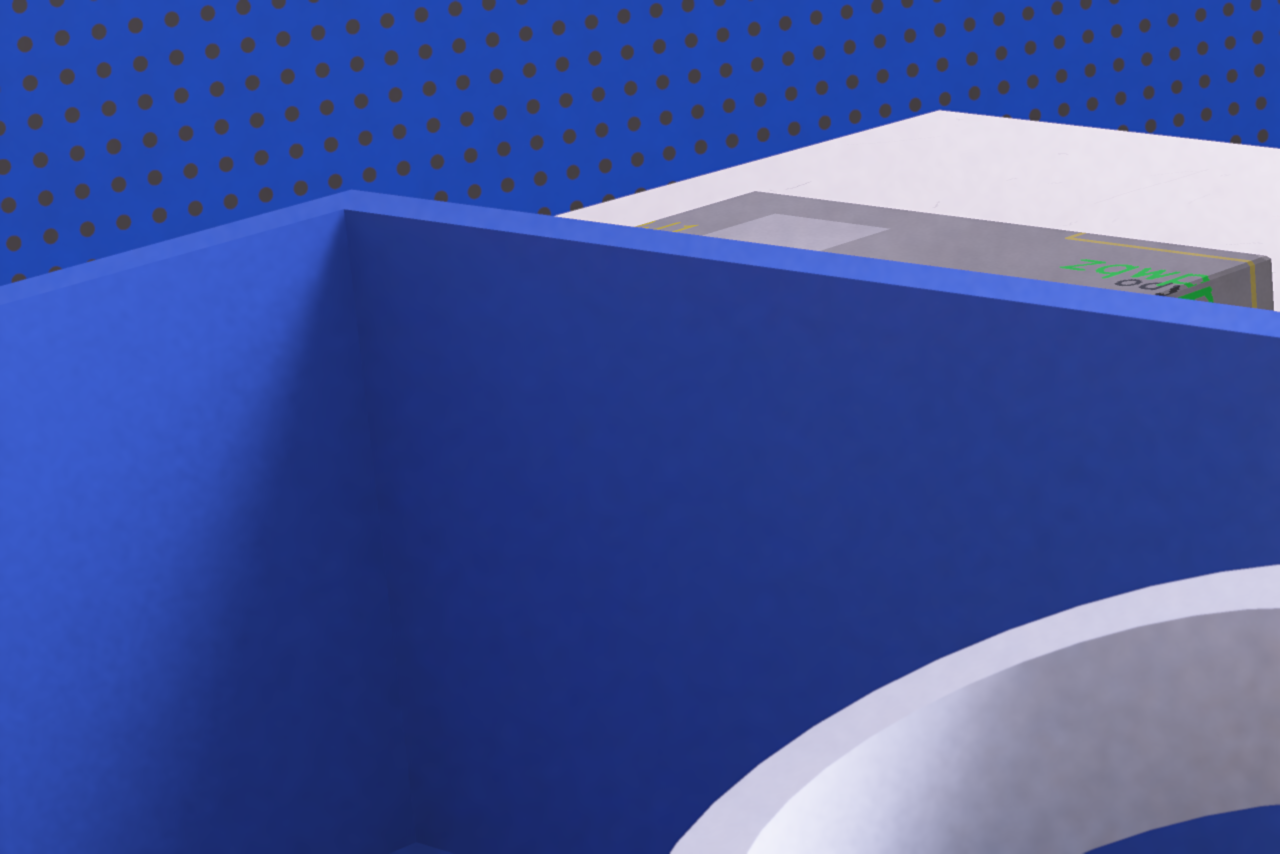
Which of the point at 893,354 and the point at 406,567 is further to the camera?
the point at 406,567

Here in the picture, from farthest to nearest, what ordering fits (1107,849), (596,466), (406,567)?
1. (406,567)
2. (596,466)
3. (1107,849)

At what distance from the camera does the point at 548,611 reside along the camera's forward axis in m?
0.68

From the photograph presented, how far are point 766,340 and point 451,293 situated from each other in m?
0.07

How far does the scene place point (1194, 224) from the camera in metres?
1.15

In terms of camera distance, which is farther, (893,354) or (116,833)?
(116,833)

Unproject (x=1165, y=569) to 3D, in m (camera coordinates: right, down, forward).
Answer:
(0.075, 0.020, 0.575)

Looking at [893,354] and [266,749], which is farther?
[266,749]

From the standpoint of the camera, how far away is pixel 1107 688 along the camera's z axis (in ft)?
1.45

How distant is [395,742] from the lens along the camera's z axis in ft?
2.34

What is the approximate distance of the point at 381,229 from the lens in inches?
26.94

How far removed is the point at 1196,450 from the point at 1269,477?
0.042 ft

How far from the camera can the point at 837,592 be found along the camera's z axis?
0.62 meters

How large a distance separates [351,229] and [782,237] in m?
0.23

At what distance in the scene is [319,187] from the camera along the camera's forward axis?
4.20 meters

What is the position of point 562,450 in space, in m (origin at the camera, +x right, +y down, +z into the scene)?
(-0.013, 0.004, 0.664)

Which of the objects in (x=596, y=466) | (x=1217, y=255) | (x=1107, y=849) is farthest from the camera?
(x=1217, y=255)

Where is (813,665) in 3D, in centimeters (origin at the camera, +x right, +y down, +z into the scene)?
(2.7, 3.8, 63.3)

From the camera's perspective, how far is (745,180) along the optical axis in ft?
4.15

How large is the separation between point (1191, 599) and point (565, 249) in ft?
0.75

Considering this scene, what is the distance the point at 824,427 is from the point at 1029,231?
280mm

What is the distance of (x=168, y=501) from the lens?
0.67 m
